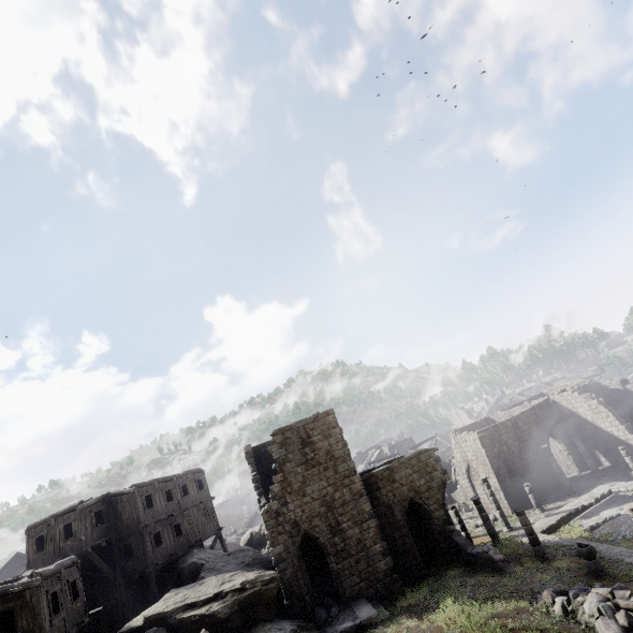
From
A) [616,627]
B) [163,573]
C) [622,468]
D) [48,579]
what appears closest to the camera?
[616,627]

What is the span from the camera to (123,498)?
25.8 m

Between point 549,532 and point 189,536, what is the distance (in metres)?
27.1

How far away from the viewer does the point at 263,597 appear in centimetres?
1600

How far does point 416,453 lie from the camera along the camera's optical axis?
2252 cm

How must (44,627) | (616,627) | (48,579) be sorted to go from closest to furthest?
1. (616,627)
2. (44,627)
3. (48,579)

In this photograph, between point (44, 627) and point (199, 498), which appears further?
point (199, 498)

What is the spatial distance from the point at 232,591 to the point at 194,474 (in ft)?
59.7

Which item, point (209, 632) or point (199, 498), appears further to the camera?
point (199, 498)

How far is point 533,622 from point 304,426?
43.9ft

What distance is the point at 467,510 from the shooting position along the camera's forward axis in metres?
33.0

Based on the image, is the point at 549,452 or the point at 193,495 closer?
the point at 549,452

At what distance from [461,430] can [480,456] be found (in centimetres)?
1062

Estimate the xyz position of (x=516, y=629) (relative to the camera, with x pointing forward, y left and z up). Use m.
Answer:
(11.35, -6.92, -10.86)

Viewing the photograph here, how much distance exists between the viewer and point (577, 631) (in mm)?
10918

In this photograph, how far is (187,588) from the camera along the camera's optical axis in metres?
18.2

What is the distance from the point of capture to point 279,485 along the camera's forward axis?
64.3ft

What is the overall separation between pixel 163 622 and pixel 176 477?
14.8 meters

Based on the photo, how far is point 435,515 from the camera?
69.0 ft

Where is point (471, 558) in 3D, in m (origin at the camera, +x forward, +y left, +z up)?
(18.96, -8.88, -13.93)

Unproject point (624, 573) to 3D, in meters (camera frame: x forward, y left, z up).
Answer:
(14.39, -13.59, -11.40)

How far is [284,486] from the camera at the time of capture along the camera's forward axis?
19638mm

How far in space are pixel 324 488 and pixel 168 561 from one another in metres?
14.9
